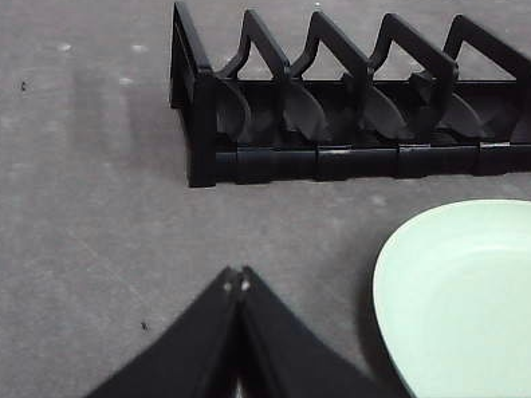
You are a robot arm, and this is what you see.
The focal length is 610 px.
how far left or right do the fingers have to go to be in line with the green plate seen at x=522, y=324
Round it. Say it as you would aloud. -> Right by fourteen centimetres.
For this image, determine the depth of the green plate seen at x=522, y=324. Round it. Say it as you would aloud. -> Twenty-nine centimetres.
